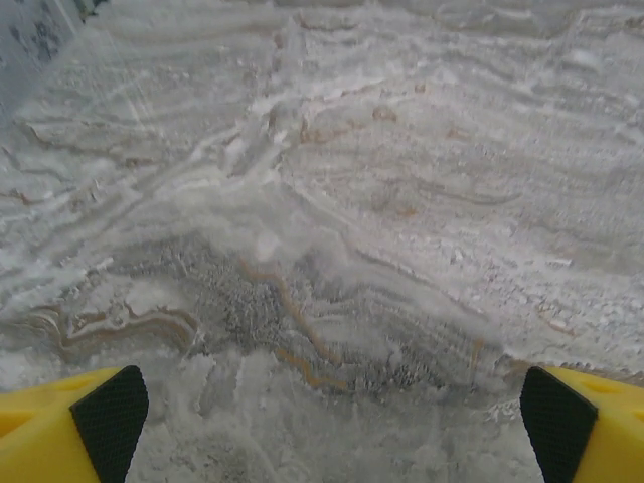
depth at the spot at (151, 355) - 15.0 cm
closer one (the spot at (480, 424), the spot at (285, 77)) - The spot at (480, 424)
sensor-to-spot at (504, 344) distance - 14.4 cm
the spot at (504, 344) to the spot at (462, 468) dist - 4.6 cm
depth of the spot at (462, 468) - 12.1 cm
distance camera to the spot at (118, 161) - 21.8 cm
the spot at (395, 243) observed depth - 17.4 cm
